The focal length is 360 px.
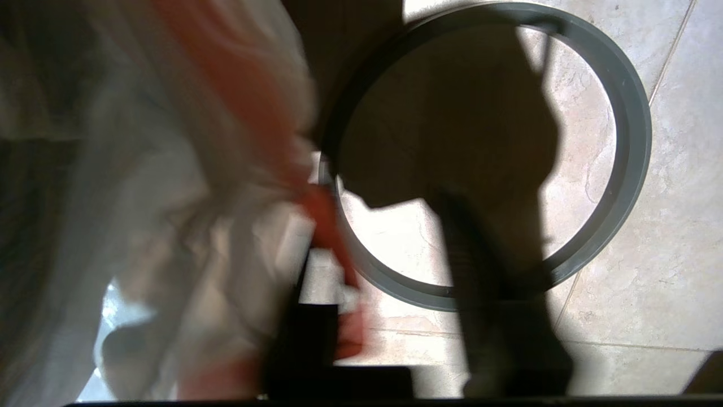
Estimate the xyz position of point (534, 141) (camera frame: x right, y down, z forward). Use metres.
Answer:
(0.137, -0.051, 0.289)

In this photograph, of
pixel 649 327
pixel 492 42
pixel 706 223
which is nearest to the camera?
pixel 492 42

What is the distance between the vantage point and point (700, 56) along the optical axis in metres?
0.264

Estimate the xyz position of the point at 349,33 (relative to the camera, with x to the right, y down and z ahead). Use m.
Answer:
(-0.009, -0.120, 0.252)

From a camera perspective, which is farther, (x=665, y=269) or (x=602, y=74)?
(x=665, y=269)

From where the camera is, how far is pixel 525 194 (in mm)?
309

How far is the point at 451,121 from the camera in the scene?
0.281 meters

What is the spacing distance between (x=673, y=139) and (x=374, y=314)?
0.980 feet

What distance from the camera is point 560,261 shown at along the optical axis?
1.085 feet

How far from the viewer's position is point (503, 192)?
0.309 metres

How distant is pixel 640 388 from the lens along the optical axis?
1.334 feet

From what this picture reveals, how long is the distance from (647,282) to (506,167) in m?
0.197

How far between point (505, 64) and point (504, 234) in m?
0.146

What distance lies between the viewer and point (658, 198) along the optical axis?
1.021 ft

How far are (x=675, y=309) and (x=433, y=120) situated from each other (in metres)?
0.322

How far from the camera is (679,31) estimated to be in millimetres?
256

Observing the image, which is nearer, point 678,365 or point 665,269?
point 665,269

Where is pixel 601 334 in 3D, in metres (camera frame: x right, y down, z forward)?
(0.250, 0.135, 0.377)

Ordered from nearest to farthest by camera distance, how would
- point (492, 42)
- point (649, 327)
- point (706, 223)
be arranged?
1. point (492, 42)
2. point (706, 223)
3. point (649, 327)

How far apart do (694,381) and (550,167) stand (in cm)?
32.8

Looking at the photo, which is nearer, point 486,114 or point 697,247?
point 486,114

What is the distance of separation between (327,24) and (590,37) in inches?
7.15

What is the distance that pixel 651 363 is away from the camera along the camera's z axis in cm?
39.2
